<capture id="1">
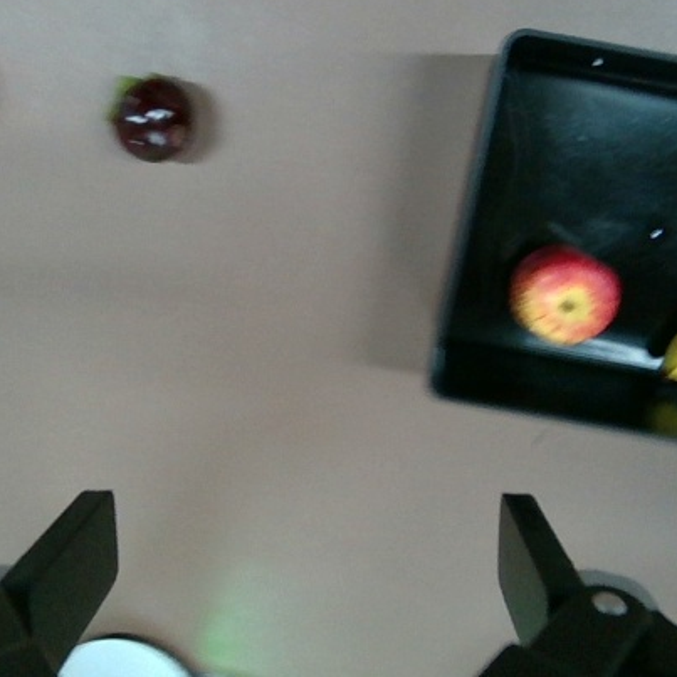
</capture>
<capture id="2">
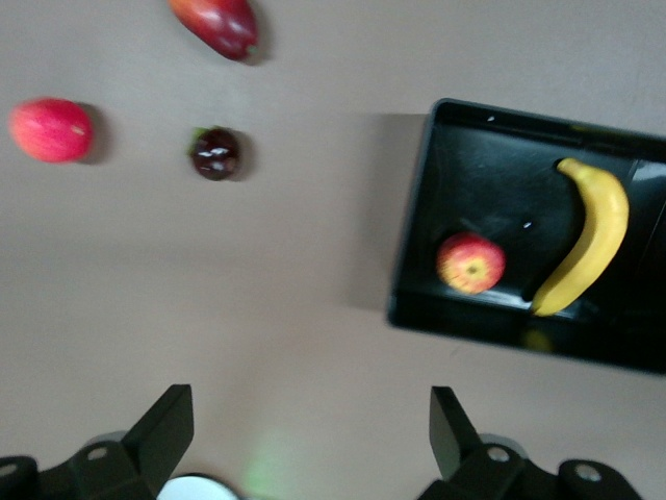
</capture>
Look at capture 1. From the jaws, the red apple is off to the right as seen in the photo.
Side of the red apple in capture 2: right.
